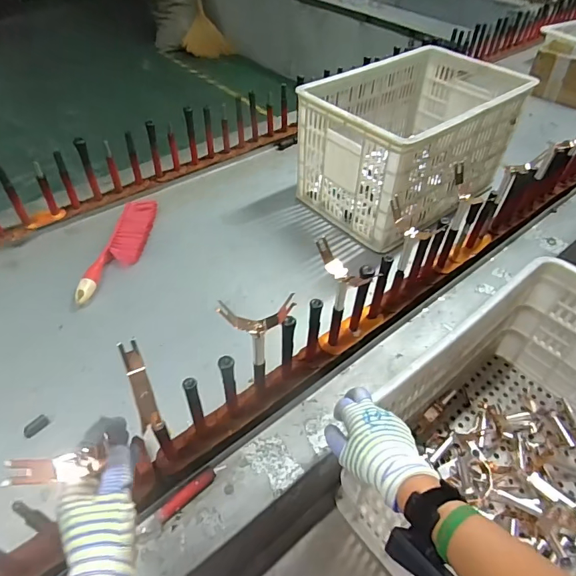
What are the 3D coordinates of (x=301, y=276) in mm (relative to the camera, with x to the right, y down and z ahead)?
(27, -23, 854)

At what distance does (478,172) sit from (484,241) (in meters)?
0.220

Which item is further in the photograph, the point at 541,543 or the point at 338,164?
the point at 338,164

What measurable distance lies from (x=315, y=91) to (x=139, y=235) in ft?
1.608

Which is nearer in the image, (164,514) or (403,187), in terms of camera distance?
(164,514)

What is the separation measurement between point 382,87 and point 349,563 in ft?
3.337

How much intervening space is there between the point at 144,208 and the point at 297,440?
59.4 cm

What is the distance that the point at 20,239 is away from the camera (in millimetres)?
902

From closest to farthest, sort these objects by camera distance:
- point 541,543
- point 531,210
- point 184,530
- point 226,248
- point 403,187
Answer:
point 184,530, point 541,543, point 403,187, point 226,248, point 531,210

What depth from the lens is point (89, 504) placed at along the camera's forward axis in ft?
1.180

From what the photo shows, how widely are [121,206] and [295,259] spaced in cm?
42.1

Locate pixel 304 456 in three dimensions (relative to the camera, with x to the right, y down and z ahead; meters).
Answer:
(0.024, 0.243, 0.614)

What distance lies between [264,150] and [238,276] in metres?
0.515

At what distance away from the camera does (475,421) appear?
0.827m

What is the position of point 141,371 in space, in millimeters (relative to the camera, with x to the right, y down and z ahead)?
(-165, 94, 481)

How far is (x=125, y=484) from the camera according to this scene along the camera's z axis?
1.226 ft

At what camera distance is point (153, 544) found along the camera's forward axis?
0.532m

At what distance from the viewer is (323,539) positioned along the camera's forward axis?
2.250 feet

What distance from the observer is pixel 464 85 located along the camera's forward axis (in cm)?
109.8

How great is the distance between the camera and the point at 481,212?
0.856 m

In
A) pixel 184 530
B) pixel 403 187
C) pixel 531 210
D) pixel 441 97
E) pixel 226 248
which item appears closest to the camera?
pixel 184 530

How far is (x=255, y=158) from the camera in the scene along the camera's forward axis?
1205 millimetres

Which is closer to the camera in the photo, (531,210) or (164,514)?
(164,514)
